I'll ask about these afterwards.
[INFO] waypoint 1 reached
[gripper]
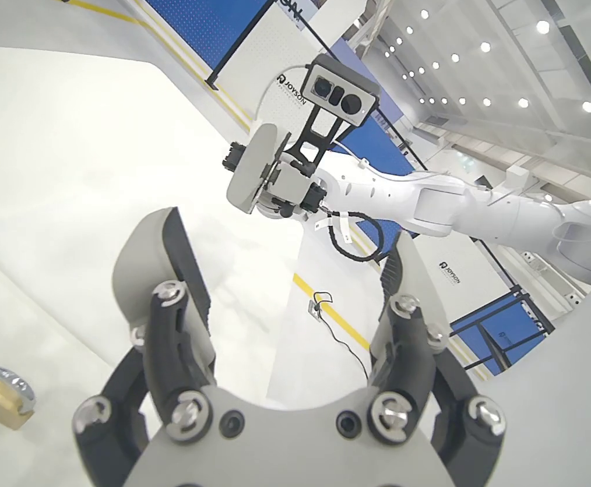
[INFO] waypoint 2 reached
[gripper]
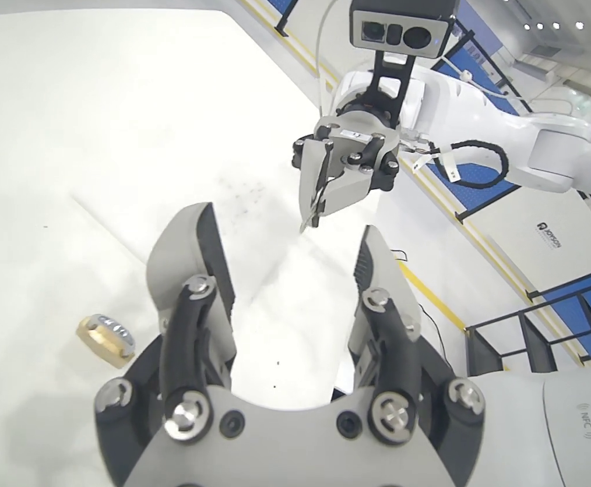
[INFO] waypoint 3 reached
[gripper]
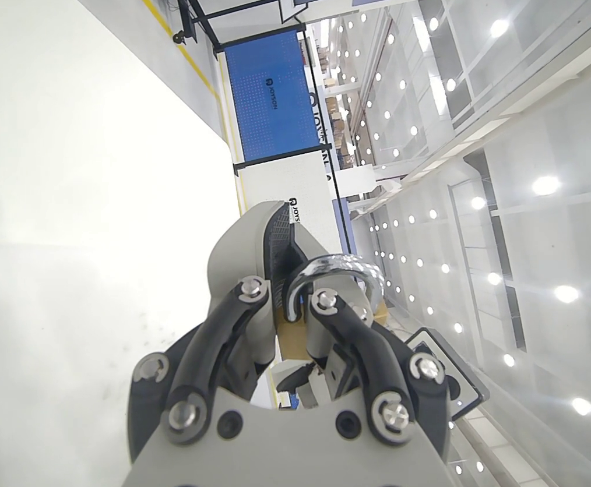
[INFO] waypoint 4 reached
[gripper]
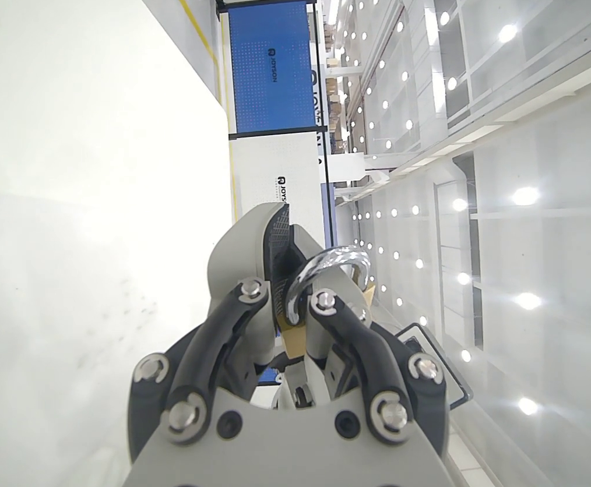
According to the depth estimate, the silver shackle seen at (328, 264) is 0.4 feet from the camera.
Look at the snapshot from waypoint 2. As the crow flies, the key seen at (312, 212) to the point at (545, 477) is 1.3 feet.
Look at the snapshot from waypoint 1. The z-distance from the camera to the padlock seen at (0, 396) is 0.5 feet.
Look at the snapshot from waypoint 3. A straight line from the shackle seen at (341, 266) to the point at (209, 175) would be 1.6 feet long.
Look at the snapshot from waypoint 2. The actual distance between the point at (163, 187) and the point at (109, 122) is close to 0.3 feet.
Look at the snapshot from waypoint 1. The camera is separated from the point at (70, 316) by 0.8 feet.
